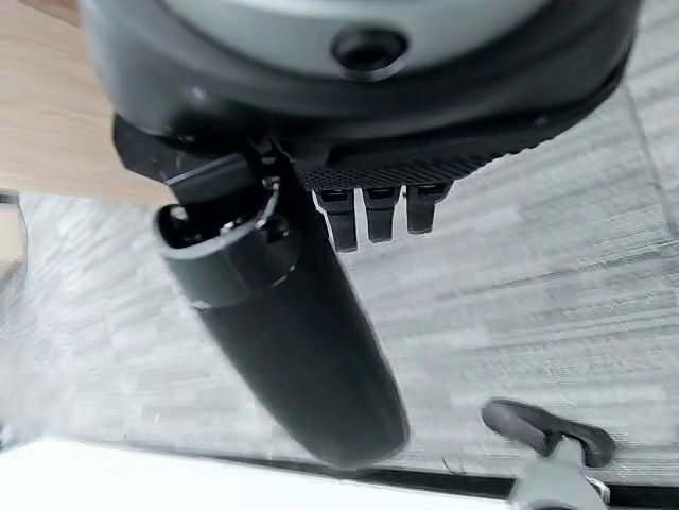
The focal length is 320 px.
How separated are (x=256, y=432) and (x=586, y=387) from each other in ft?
2.65

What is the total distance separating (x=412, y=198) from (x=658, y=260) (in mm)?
540

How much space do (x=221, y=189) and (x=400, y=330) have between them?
64.2cm

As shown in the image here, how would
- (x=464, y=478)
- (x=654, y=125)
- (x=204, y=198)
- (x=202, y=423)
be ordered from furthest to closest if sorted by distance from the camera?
1. (x=202, y=423)
2. (x=464, y=478)
3. (x=654, y=125)
4. (x=204, y=198)

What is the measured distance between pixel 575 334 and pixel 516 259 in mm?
145

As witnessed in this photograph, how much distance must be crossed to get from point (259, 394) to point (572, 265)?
58.4cm

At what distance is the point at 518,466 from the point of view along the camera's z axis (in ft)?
1.88

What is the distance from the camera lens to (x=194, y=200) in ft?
0.21

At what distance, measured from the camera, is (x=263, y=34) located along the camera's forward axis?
0.04m

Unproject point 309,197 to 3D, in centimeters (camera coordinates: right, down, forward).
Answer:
(-0.6, -1.5, 6.8)

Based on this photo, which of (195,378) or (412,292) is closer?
(412,292)

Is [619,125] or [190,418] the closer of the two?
[619,125]

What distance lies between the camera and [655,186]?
446 millimetres

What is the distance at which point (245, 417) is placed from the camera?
3.117 feet

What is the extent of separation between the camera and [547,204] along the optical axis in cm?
51.3

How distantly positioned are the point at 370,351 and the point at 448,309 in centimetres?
57.9

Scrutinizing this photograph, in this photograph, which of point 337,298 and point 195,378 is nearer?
point 337,298

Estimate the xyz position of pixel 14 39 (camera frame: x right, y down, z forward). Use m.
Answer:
(-0.682, -0.480, 0.662)

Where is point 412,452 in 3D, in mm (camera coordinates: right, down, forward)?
(159, 390, 676)

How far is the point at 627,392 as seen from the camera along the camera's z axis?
48.7 cm

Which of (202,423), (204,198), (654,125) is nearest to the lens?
(204,198)

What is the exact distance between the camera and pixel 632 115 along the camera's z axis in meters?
0.45

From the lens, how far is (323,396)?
2.65 inches
